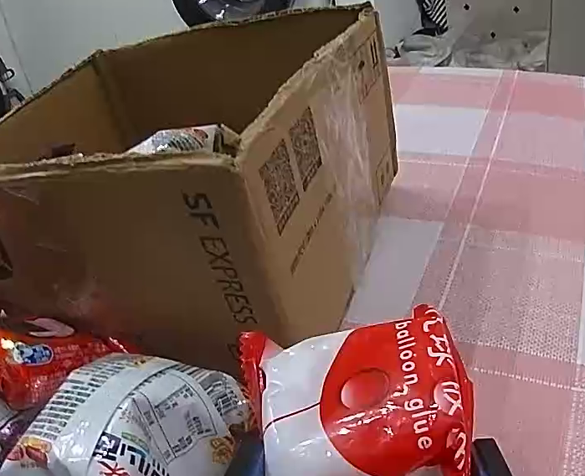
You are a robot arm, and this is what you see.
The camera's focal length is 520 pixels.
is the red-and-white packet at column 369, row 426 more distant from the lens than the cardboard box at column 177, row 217 No
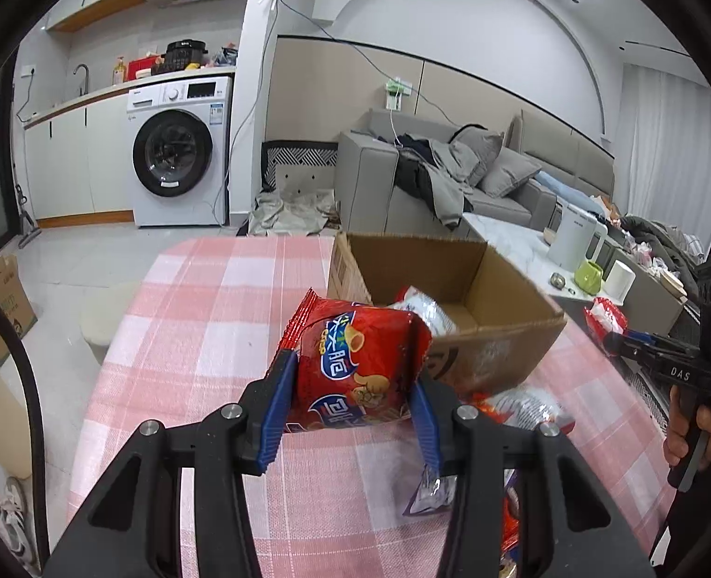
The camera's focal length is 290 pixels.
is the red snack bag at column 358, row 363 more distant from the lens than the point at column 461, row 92 No
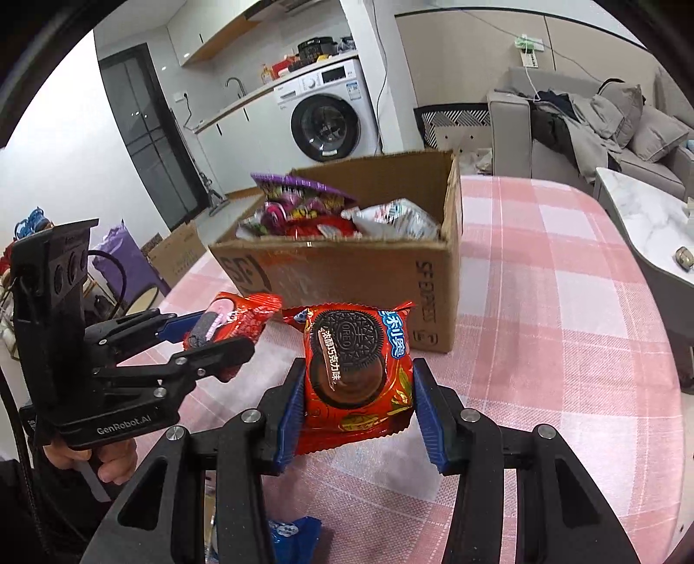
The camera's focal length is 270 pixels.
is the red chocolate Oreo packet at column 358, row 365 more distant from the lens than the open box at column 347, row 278 No
